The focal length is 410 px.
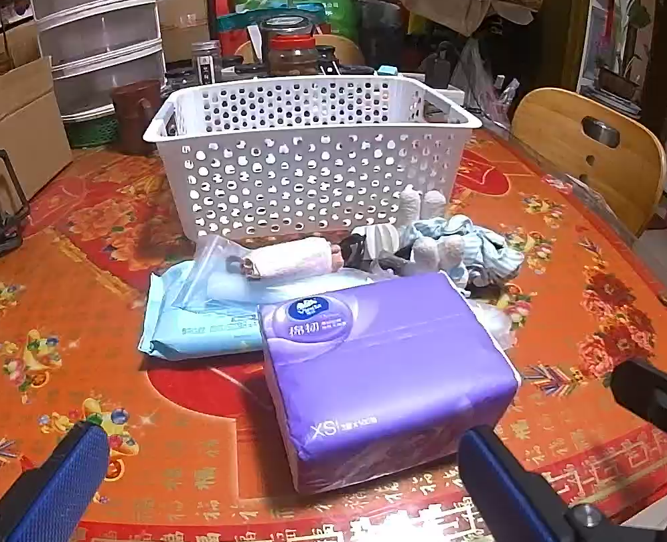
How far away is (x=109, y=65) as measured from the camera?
58.0 cm

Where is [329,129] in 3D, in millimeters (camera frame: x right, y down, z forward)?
(-2, -116, 327)

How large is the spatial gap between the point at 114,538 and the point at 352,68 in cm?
91.5

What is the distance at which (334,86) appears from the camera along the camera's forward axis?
0.504 meters

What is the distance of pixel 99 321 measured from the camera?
0.317 metres

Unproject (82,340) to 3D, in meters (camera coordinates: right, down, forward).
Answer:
(-0.211, 0.055, 0.298)

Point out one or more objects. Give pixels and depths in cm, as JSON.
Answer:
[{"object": "cardboard box", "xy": [0, 129], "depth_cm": 40.6}, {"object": "white perforated basket", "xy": [305, 163], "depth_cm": 34.5}, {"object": "purple tissue pack", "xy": [381, 370], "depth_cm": 19.7}, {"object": "rolled pink cloth", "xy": [295, 260], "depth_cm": 29.1}, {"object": "light blue wipes pack", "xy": [192, 318], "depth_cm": 28.3}, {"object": "stacked drawer tower", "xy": [100, 2], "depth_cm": 50.4}]

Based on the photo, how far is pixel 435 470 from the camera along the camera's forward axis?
0.232 meters

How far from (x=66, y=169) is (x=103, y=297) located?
39.2cm

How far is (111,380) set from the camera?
27.0cm

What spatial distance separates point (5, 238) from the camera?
0.397 m

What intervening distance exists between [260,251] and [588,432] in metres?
0.280

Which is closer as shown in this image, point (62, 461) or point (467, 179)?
point (62, 461)

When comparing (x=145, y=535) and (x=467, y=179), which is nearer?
(x=145, y=535)

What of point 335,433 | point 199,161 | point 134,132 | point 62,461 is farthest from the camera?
point 134,132

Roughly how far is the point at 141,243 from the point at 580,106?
3.008ft

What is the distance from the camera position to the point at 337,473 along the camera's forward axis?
189 millimetres

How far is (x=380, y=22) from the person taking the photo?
3.908 ft
